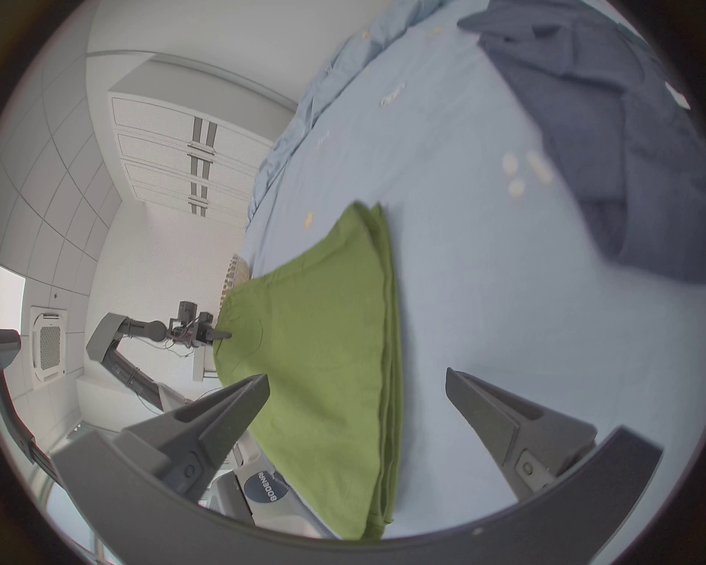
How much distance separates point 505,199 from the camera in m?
0.089

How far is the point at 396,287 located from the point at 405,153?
137 millimetres

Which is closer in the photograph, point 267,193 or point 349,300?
point 349,300

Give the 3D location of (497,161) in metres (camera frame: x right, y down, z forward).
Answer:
(0.096, -0.081, 0.094)

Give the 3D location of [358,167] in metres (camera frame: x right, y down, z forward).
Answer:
(0.009, -0.151, 0.226)

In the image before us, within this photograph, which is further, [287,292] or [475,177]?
[287,292]

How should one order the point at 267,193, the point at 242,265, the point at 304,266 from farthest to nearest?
the point at 267,193, the point at 242,265, the point at 304,266

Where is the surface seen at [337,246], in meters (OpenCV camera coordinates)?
(-0.016, -0.038, 0.196)

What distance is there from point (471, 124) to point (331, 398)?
264 millimetres

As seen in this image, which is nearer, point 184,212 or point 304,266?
point 304,266

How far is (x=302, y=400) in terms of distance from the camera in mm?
184

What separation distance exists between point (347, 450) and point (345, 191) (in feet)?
0.925

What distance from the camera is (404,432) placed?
106 mm

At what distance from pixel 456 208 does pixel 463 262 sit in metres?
0.040

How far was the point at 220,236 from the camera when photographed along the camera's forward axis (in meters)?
2.378

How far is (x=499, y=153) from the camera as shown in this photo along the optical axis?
0.092 m

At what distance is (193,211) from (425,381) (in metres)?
2.862

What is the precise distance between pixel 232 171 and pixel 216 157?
0.632ft

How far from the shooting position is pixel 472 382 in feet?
0.223

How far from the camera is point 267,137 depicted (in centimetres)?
108.8

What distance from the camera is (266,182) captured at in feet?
2.787

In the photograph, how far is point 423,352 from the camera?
11.3cm

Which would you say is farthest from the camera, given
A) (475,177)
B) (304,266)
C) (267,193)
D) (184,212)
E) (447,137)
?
(184,212)
